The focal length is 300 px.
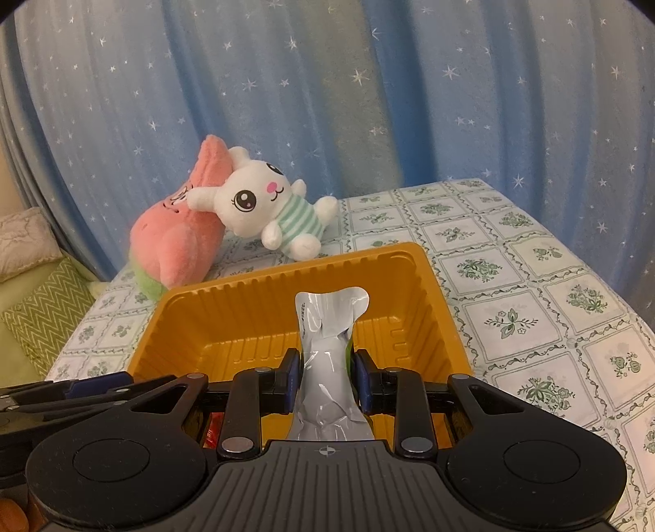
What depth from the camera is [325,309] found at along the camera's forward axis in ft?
0.485

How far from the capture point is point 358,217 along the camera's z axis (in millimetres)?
490

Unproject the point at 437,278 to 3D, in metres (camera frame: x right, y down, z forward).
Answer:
(0.125, -0.006, 0.330)

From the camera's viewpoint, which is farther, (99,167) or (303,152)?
(99,167)

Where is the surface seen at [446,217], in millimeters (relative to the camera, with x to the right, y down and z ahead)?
(181, -99, 432)

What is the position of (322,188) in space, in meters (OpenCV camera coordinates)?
(-0.010, -0.219, 0.681)

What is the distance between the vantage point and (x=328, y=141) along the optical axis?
0.589 m

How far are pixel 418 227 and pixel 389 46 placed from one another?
0.388 meters

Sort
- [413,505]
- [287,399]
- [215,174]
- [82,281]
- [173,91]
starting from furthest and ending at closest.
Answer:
[82,281], [173,91], [215,174], [287,399], [413,505]

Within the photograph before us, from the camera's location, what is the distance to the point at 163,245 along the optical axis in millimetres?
345

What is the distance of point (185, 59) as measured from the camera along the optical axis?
0.564m

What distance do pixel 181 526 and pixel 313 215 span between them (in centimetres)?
40.6

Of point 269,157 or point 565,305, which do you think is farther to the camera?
point 269,157

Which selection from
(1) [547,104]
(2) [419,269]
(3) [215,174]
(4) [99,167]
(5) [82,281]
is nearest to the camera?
(2) [419,269]

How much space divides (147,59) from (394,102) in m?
0.626

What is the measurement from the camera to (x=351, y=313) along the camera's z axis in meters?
0.148

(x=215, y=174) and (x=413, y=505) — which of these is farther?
(x=215, y=174)

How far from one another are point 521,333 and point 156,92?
2.901 feet

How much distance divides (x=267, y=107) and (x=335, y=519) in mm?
697

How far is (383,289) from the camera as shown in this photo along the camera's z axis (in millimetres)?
281

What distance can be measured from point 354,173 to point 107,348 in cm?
53.6

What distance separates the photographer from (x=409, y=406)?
7.3cm

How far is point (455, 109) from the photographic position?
0.496m
